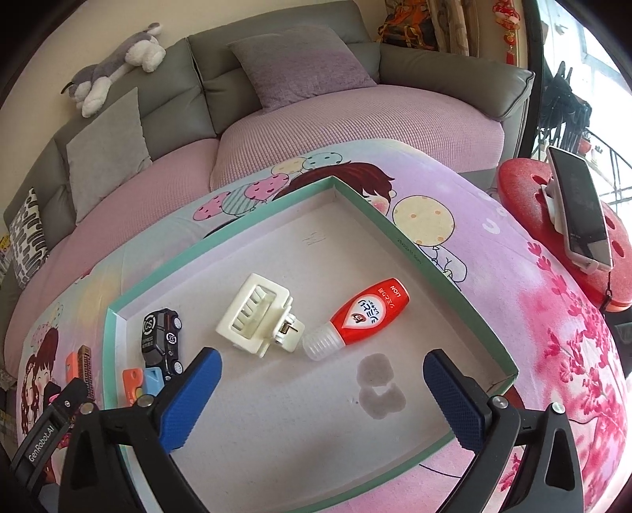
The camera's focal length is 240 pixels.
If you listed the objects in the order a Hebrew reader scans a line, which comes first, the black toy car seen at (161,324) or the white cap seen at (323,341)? the white cap
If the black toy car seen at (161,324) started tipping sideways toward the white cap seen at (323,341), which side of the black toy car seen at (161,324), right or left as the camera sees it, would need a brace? right
